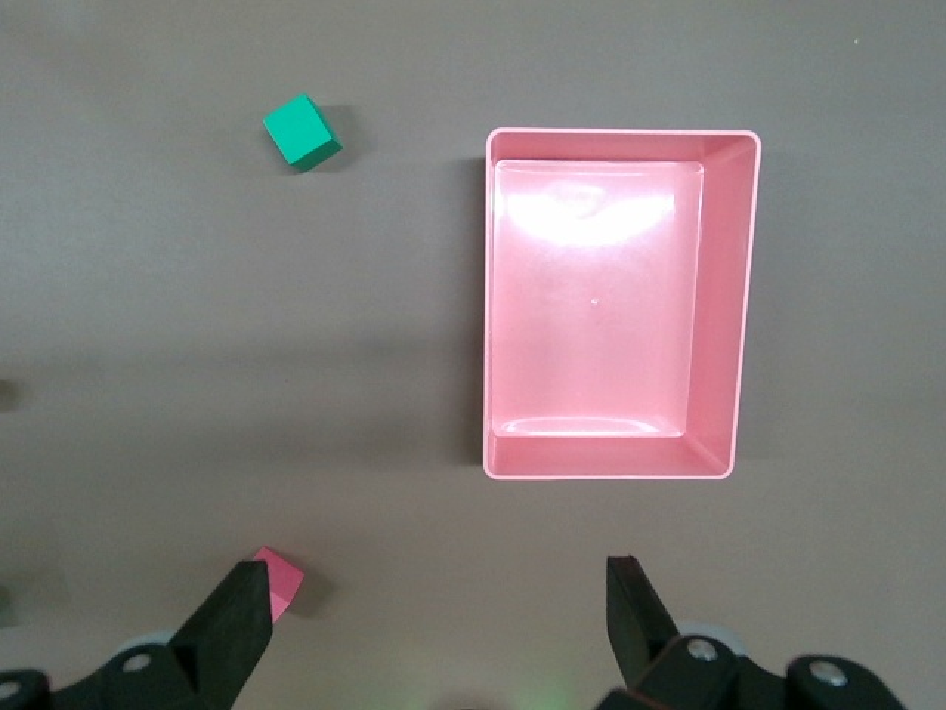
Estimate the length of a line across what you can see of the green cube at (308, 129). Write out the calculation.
True span ≈ 5.0 cm
Edge pixels: (280, 148), (325, 119)
Span in the image = √((325 − 280)² + (148 − 119)²) = 54 px
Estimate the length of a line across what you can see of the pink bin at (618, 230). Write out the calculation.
True span ≈ 25.6 cm
Edge pixels: (486, 303), (745, 306)
Span in the image = √((745 − 486)² + (306 − 303)²) = 259 px
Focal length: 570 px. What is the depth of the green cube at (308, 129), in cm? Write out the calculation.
Depth = focal length × true span / span in the image = 570 × 5.0 / 54 = 52.8 cm
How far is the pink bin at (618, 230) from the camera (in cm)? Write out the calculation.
Depth = focal length × true span / span in the image = 570 × 25.6 / 259 = 56.3 cm
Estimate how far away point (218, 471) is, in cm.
65.3
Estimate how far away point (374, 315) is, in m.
0.62
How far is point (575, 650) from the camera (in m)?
0.70
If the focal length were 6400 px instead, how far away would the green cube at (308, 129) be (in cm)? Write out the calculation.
Depth = focal length × true span / span in the image = 6400 × 5.0 / 54 = 592.6 cm
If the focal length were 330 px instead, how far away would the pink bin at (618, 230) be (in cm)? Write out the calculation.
Depth = focal length × true span / span in the image = 330 × 25.6 / 259 = 32.6 cm
